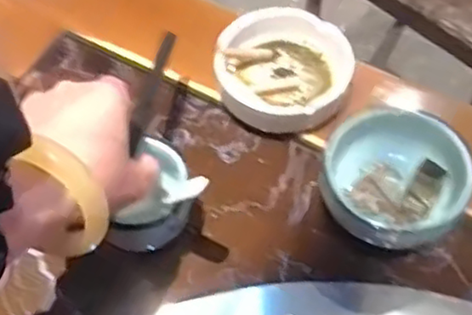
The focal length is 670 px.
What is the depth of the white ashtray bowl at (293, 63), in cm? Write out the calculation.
Edges: (213, 71), (354, 71)
Actual size ≈ 11.1 cm
Size in pixels = 354 − 213 = 141 px
Depth = focal length × actual size / size in pixels = 670 × 11.1 / 141 = 52.7 cm
